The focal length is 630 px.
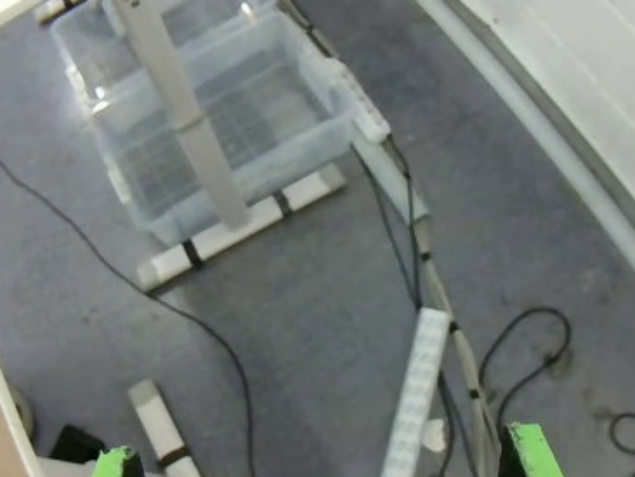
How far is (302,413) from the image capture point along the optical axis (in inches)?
47.92

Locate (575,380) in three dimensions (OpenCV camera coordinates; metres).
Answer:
(0.517, 0.281, 1.174)

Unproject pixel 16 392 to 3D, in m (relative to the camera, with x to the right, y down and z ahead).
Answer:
(-0.690, 0.338, 1.300)

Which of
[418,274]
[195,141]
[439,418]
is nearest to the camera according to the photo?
[195,141]

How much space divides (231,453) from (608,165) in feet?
3.307

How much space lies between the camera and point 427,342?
122.7cm

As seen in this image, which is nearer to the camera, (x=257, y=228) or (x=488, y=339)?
(x=488, y=339)

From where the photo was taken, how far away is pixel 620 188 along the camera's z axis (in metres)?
1.268

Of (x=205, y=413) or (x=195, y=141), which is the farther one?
(x=205, y=413)

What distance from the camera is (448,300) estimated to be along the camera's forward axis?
4.169ft

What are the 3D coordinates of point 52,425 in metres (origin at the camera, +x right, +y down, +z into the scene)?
(-0.585, 0.399, 1.261)

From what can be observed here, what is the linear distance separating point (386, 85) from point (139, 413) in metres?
0.941

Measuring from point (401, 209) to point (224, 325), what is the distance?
0.454 metres

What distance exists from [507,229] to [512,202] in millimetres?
70

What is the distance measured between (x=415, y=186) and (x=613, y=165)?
17.44 inches

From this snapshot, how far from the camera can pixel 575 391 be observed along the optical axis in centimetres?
116.6

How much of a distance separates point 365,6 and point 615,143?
0.760 metres

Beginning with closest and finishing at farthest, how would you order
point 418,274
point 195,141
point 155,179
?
point 195,141
point 418,274
point 155,179

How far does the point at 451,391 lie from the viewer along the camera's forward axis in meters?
1.197

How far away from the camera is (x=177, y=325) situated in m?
1.322

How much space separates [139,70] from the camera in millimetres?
1476

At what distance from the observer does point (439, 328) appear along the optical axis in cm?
123.4

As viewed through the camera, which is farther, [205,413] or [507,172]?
[507,172]
